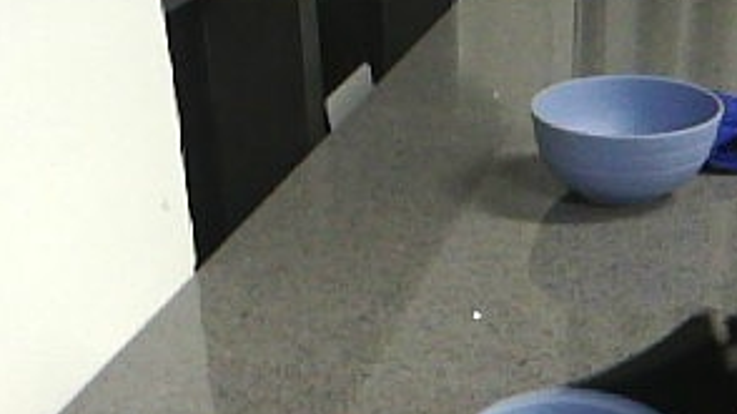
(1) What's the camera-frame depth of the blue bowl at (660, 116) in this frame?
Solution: The blue bowl at (660, 116) sits about 97.6 cm away.
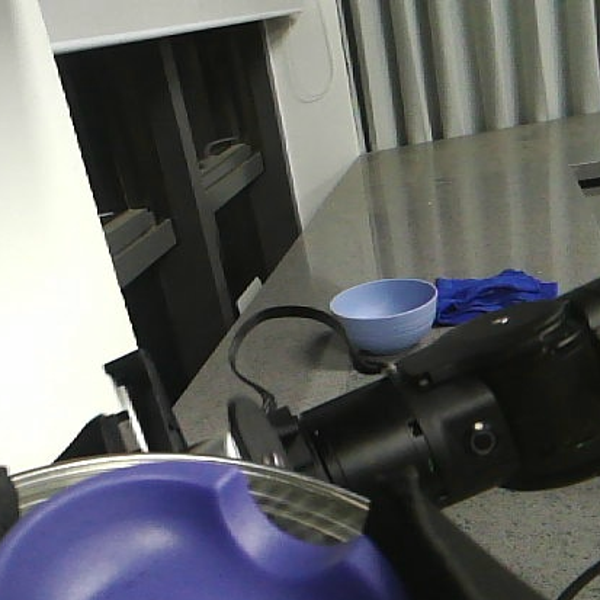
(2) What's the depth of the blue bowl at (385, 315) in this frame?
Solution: The blue bowl at (385, 315) sits about 102.3 cm away.
